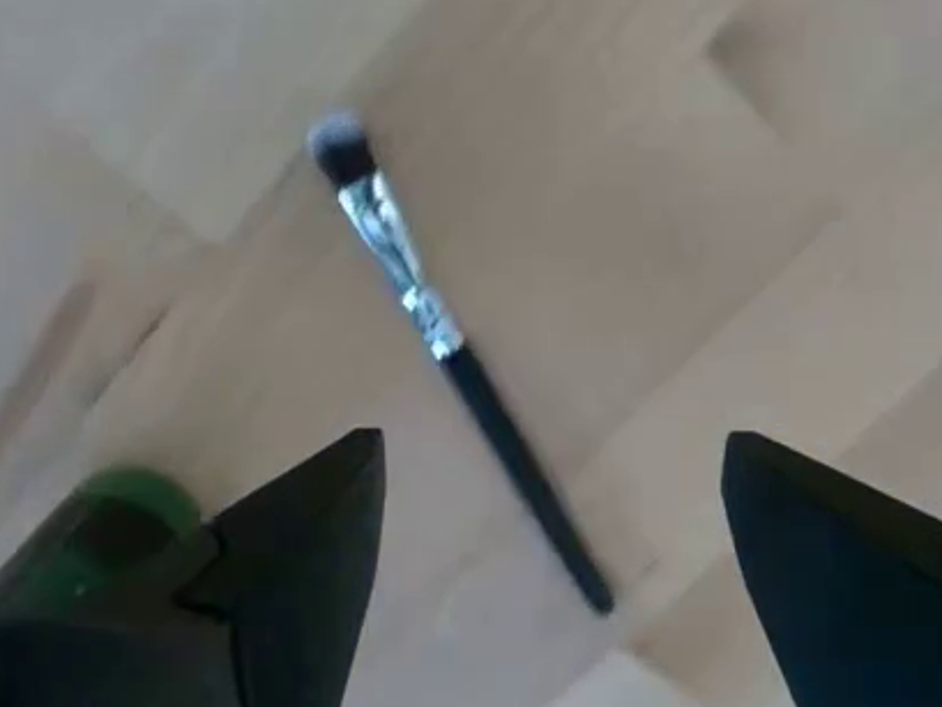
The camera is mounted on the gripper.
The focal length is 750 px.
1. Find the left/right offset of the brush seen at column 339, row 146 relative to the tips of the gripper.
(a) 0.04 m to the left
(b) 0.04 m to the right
(a)
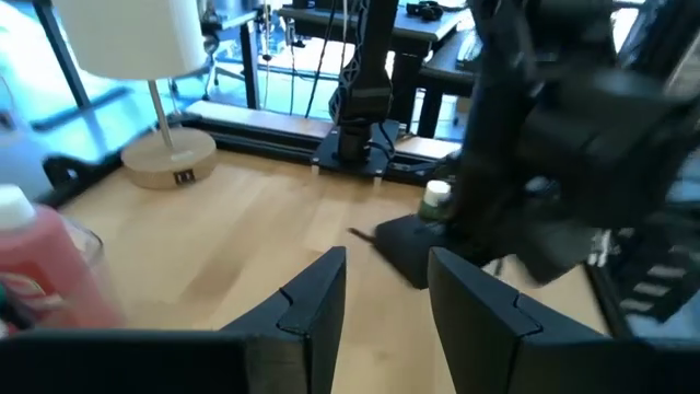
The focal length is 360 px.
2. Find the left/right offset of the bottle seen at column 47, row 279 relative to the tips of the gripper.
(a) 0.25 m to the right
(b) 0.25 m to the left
(b)
